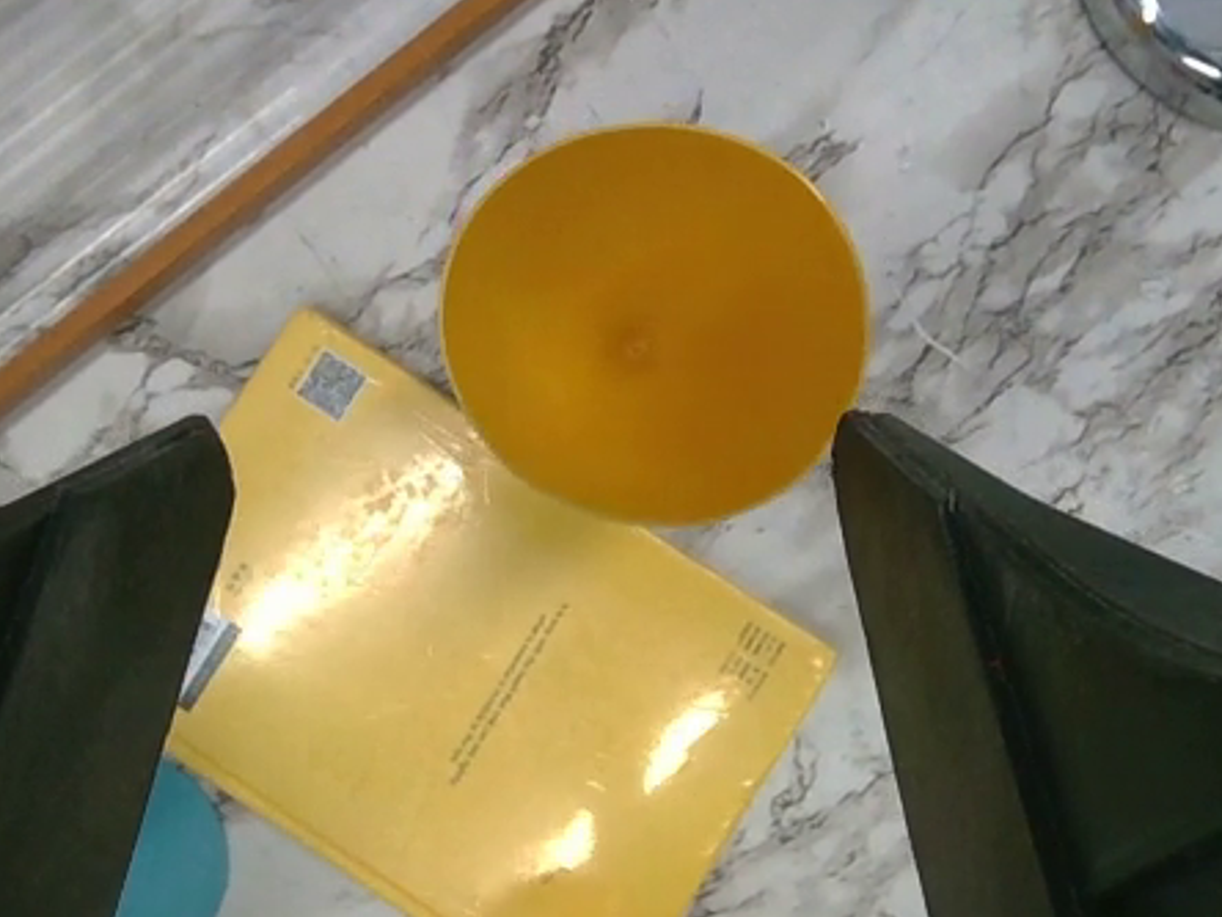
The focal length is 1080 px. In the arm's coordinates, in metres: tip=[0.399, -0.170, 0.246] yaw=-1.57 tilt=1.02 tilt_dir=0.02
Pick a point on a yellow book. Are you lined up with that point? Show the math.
Yellow book: at (491, 695)
Where the gripper would land if lowered straight down: (553, 444)
Offset right in the picture ≈ -0.025 m
Offset up in the picture ≈ -0.080 m
Picture right, in the arm's axes = (cos(yaw), sin(yaw)) = (cos(-1.57), sin(-1.57)) = (0.001, -1.000)
Picture up, in the arm's axes = (-sin(yaw), cos(yaw)) = (1.000, 0.001)
Move = offset right · picture right + offset up · picture up = -0.025 · (0.001, -1.000) + (-0.080) · (1.000, 0.001) = (-0.080, 0.025) m
New position = tip + move = (0.399, -0.170) + (-0.080, 0.025) = (0.319, -0.145) m
Distance to move = √((-0.080)² + 0.025²) = 0.084 m
Lined up (within 0.02 m)? 0.084 ≥ 0.02, so no
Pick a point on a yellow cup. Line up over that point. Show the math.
Yellow cup: at (656, 287)
Where the gripper would land if lowered straight down: (553, 444)
Offset right in the picture ≈ 0.026 m
Offset up in the picture ≈ 0.044 m
Picture right, in the arm's axes = (cos(yaw), sin(yaw)) = (cos(-1.57), sin(-1.57)) = (0.001, -1.000)
Picture up, in the arm's axes = (-sin(yaw), cos(yaw)) = (1.000, 0.001)
Move = offset right · picture right + offset up · picture up = 0.026 · (0.001, -1.000) + 0.044 · (1.000, 0.001) = (0.044, -0.026) m
New position = tip + move = (0.399, -0.170) + (0.044, -0.026) = (0.443, -0.196) m
Distance to move = √(0.044² + (-0.026)²) = 0.051 m
Lined up before the move (within 0.02 m)? 0.051 ≥ 0.02, so no
